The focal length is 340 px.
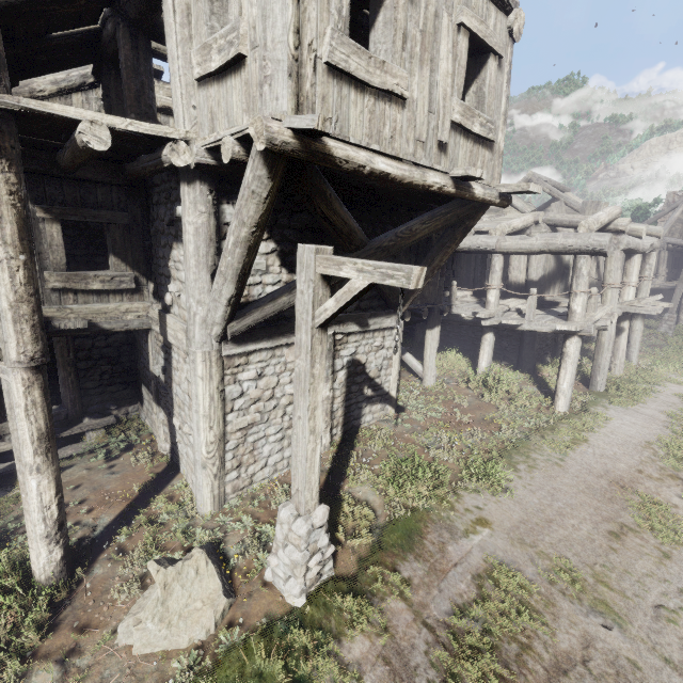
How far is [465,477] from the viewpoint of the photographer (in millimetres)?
7117

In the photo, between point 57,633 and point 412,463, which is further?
point 412,463

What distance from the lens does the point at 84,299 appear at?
6535 millimetres

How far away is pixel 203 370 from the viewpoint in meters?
5.60

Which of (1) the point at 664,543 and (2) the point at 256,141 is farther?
(1) the point at 664,543

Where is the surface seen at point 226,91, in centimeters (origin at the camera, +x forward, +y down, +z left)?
(411, -301, 138)

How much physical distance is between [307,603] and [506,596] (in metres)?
2.70

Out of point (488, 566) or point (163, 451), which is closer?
point (488, 566)

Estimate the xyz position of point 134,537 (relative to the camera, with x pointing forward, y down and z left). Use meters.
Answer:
(5.95, 3.41, 3.60)

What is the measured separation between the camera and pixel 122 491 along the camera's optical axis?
705 centimetres

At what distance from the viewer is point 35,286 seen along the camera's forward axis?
4172mm

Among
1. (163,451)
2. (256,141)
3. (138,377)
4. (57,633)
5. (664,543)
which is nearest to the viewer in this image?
(256,141)

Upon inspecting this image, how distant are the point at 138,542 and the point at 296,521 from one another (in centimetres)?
326

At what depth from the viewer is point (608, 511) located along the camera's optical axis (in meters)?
6.05

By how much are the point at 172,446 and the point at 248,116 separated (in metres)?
6.79

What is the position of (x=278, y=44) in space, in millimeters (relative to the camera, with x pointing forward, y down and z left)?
(3225, -2806, 600)

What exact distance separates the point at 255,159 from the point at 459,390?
9398mm

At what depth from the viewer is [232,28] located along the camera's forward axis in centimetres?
367

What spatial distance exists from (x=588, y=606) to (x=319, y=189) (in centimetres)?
655

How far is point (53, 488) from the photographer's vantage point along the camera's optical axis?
4.75m

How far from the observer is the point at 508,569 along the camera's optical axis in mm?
4965

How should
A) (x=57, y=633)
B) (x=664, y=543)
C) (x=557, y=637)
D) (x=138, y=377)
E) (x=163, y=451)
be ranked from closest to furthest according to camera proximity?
(x=557, y=637) < (x=57, y=633) < (x=664, y=543) < (x=163, y=451) < (x=138, y=377)

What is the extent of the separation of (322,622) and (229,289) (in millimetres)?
4574
